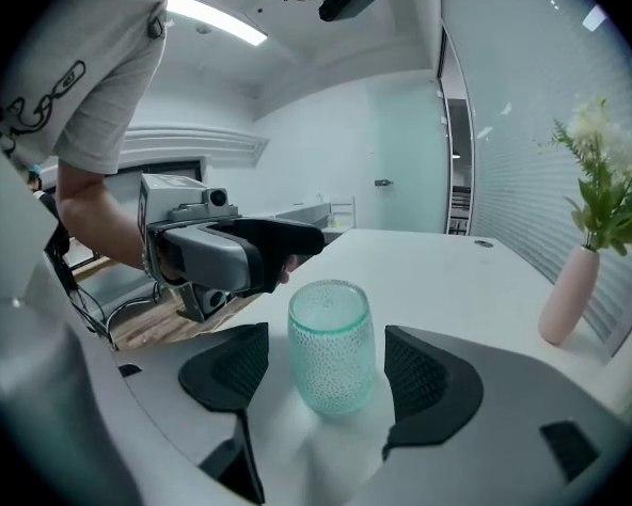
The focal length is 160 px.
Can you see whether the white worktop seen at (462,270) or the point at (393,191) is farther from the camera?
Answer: the point at (393,191)
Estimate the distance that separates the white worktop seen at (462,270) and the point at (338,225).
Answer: 6.8 feet
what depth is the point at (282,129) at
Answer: 7.4 feet
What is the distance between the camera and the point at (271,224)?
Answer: 0.6 feet
